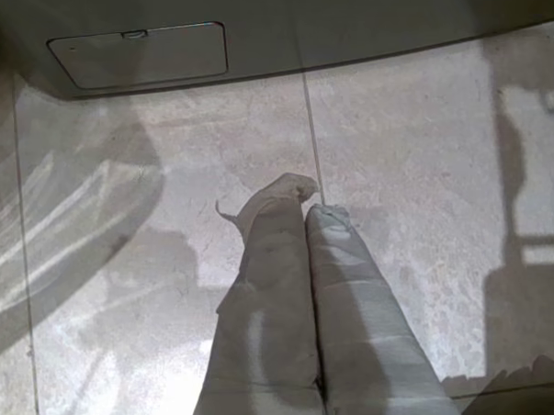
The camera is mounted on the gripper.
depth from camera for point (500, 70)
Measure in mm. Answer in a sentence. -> In camera coordinates, point (500, 70) has a depth of 682 millimetres.
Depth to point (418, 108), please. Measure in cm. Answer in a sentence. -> In camera coordinates, point (418, 108) has a depth of 66.7 centimetres.
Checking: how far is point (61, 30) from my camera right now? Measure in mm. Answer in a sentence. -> The distance from the camera to point (61, 30) is 498 millimetres.
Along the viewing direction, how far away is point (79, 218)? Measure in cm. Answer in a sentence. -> The distance between the lens and point (79, 218) is 61.7 centimetres.
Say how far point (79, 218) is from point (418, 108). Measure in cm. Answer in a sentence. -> The Euclidean distance from point (79, 218) to point (418, 108) measures 38.1 centimetres.
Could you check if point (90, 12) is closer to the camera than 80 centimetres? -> Yes.
